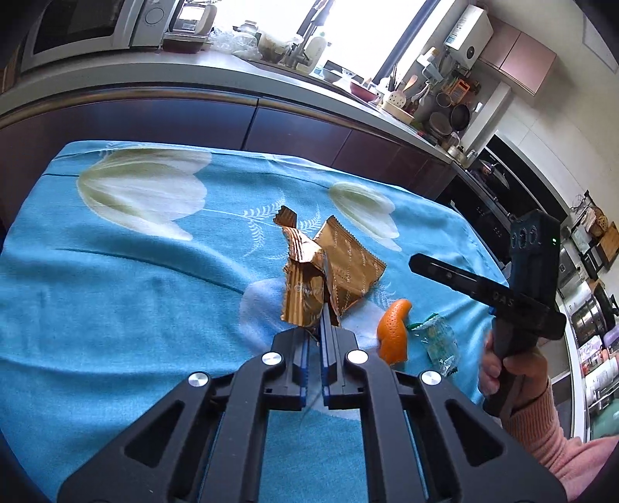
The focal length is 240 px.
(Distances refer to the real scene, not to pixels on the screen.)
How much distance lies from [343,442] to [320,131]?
0.698 metres

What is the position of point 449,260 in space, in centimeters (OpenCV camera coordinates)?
(25.4, 1.8, 39.0)

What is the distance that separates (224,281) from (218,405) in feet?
0.392

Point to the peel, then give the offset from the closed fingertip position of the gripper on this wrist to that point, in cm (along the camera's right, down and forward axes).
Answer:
(393,333), offset (7.3, 3.9, 6.6)

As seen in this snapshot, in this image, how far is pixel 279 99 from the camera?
48.8 cm

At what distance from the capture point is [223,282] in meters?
0.172

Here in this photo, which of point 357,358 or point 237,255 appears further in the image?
point 237,255

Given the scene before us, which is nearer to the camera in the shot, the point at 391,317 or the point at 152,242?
the point at 152,242

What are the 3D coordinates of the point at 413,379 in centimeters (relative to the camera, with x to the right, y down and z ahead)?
(3.5, 4.5, 6.9)

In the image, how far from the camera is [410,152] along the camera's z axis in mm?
997

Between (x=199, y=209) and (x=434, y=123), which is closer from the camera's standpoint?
(x=199, y=209)

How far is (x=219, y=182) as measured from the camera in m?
0.245

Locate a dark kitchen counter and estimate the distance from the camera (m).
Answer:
(232, 89), 0.406 m

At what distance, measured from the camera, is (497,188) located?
3.911 ft

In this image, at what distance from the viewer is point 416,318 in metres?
0.250

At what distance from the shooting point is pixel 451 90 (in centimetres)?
140.2

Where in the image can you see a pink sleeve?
(536, 425)

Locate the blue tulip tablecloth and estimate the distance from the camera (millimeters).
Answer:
(116, 290), 125 millimeters

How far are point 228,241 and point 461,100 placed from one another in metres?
2.218

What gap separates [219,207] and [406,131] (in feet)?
2.984

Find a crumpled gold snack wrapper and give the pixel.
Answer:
(333, 271)

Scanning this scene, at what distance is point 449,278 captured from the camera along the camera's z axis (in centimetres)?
18.1
